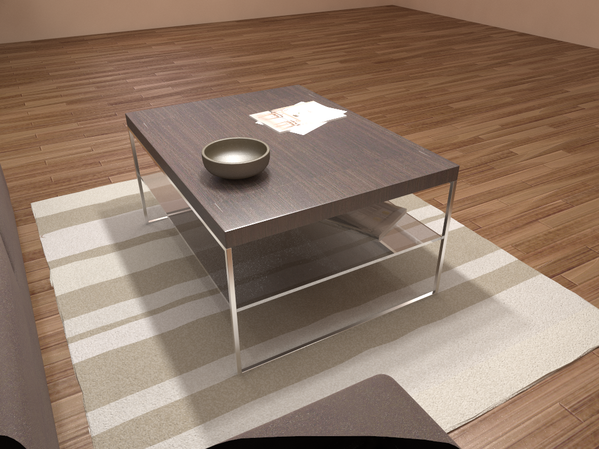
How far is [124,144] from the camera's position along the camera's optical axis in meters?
3.38

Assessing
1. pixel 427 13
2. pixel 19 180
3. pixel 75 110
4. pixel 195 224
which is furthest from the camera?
pixel 427 13

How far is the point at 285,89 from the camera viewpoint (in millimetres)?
2515

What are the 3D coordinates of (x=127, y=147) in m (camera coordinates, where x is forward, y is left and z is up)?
(3.33, 1.10, 0.49)

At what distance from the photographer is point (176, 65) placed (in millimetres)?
5113

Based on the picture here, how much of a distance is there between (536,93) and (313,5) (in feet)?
14.4

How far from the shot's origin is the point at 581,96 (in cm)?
422

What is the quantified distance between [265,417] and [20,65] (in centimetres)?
493

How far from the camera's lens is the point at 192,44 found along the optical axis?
5.92 m

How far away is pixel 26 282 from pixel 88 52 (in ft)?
14.2

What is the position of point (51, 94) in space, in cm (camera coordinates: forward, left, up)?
(431, 206, 108)

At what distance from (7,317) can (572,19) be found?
21.3 ft

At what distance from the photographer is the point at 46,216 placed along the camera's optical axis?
8.47 feet

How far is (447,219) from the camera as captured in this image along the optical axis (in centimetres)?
186

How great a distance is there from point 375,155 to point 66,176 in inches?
77.5

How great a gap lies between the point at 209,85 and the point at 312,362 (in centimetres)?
336

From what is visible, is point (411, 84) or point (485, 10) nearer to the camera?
point (411, 84)

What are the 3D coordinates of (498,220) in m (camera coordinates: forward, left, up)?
(2.54, -0.97, 0.02)

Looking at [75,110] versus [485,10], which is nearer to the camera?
[75,110]

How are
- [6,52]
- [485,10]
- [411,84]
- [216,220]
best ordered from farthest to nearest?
[485,10] → [6,52] → [411,84] → [216,220]

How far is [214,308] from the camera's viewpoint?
1968 millimetres

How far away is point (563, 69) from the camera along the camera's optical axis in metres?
4.95

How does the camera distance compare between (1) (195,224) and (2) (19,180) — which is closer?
(1) (195,224)
